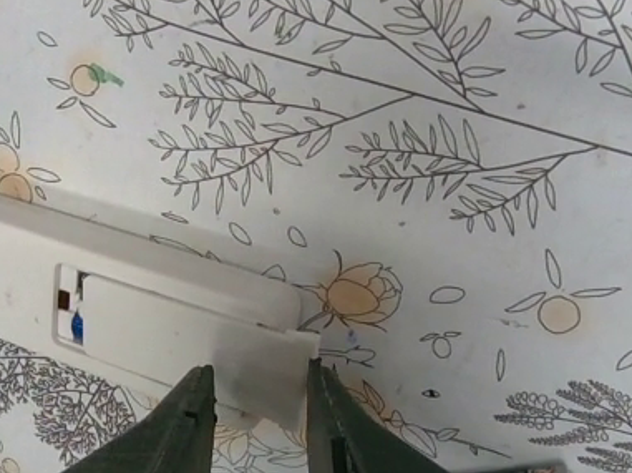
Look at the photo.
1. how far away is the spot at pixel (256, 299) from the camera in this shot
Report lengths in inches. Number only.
6.0
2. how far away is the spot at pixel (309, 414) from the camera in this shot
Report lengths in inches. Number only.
5.5
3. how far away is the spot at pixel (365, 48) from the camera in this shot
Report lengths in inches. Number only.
5.9
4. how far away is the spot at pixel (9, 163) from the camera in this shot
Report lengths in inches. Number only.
7.2
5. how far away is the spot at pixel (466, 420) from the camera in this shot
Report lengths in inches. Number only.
6.6
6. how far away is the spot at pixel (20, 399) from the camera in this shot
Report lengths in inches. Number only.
8.2
